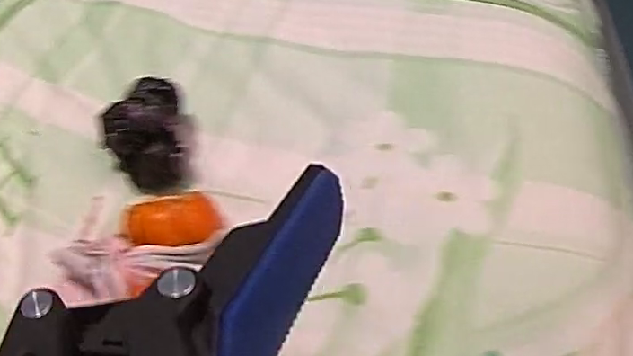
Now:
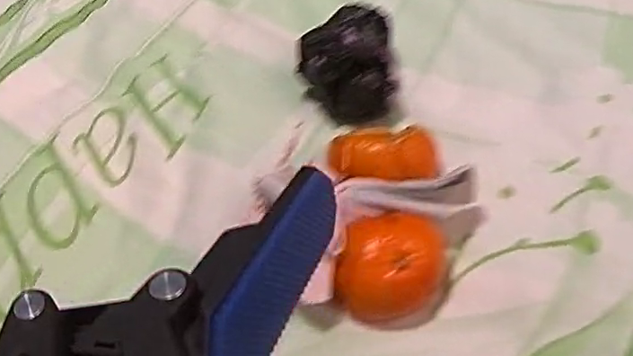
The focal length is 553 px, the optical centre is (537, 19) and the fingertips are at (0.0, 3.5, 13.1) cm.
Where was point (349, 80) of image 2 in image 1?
[142, 151]
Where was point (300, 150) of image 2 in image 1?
[104, 221]
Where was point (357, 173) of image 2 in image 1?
[144, 241]
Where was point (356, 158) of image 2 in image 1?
[143, 226]
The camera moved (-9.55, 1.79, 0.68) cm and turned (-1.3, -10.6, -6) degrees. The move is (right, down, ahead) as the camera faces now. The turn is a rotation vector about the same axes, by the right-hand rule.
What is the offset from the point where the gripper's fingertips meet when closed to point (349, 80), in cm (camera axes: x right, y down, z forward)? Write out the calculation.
Match in image 1: (142, 151)
Lens distortion: too large to triangulate
Depth ≈ 32.8 cm
Right of the camera ≈ -11.7 cm
Down from the camera ≈ 3.8 cm
Offset = (right, down, depth) − fingertips = (-11.7, 3.8, 32.8) − (0.0, 3.5, 13.1) = (-11.7, 0.3, 19.7) cm
Is that point where the fingertips would close? no
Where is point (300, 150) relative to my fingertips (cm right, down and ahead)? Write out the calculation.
Match in image 1: (104, 221)
Lens distortion: too large to triangulate
Depth ≈ 30.7 cm
Right of the camera ≈ -14.4 cm
Down from the camera ≈ 8.0 cm
Offset = (right, down, depth) − fingertips = (-14.4, 8.0, 30.7) − (0.0, 3.5, 13.1) = (-14.4, 4.5, 17.6) cm
Is that point where the fingertips would close? no
